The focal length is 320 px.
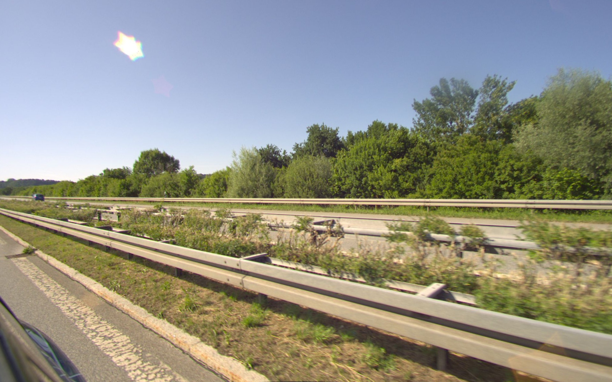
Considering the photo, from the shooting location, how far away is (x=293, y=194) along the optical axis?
79.6 ft

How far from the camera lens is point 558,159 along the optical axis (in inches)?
585

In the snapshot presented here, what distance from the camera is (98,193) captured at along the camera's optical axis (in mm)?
59163

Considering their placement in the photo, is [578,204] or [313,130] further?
[313,130]

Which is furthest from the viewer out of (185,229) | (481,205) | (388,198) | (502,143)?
(388,198)

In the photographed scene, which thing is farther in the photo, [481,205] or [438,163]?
[438,163]

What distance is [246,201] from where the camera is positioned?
24.3 meters

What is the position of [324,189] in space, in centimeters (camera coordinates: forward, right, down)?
(2318, 167, -2)

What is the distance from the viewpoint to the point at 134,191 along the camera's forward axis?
51.9 meters

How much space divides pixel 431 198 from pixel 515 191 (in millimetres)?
3942

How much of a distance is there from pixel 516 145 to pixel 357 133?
34.3 metres

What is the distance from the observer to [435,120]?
102 ft

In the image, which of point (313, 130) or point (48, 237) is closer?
point (48, 237)

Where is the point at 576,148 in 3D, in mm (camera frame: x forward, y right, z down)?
(13425, 11599, -1718)

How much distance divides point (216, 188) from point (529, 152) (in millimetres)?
27232

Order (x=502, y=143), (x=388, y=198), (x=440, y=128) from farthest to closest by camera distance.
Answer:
(x=440, y=128), (x=388, y=198), (x=502, y=143)

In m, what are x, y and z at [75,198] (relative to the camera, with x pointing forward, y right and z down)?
(69.63, -49.48, 1.87)

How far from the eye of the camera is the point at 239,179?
28635mm

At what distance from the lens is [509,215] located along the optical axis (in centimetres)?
1257

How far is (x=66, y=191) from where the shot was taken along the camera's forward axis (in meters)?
76.6

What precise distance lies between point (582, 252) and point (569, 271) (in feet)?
1.41

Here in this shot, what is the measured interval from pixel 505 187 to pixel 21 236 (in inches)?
801

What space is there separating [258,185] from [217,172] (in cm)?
1085
